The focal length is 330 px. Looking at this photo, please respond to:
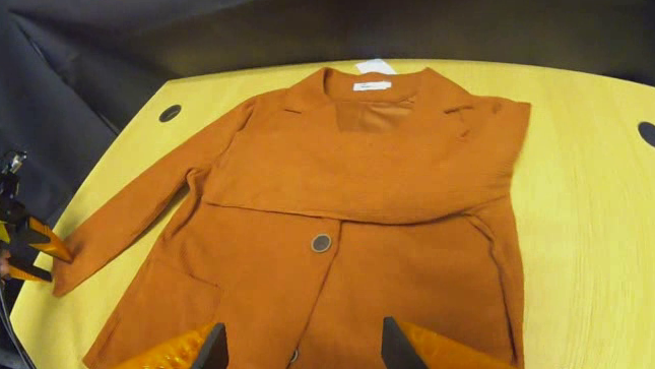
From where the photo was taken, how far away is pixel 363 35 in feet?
1.557

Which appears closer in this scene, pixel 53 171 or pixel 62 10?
pixel 62 10

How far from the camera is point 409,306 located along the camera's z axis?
0.257 metres

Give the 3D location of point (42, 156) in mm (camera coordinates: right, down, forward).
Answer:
(-805, -100, 659)

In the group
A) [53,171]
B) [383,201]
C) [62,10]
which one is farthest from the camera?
[53,171]

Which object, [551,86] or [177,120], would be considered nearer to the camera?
[551,86]

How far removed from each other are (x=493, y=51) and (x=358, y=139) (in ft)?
0.959

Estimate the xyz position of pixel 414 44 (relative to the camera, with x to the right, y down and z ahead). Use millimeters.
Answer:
(145, -257, 473)

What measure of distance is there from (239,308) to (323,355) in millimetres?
100

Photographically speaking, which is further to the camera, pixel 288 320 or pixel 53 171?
pixel 53 171

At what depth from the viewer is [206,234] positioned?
367 millimetres

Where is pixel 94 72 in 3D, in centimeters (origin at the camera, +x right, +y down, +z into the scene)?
(-60.2, -34.1, 64.9)

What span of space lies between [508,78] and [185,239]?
0.529m

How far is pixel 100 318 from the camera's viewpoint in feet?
1.060

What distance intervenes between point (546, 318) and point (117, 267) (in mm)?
516

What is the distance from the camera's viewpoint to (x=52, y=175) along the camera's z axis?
0.703m

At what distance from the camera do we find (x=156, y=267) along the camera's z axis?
0.344m

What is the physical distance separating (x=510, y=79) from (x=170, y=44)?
2.071 ft

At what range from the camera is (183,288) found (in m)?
0.319

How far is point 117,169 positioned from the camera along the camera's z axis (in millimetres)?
543

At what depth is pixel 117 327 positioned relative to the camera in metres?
0.300

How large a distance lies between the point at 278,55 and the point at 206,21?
155 mm

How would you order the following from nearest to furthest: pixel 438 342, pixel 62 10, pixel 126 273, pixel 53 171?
1. pixel 438 342
2. pixel 126 273
3. pixel 62 10
4. pixel 53 171
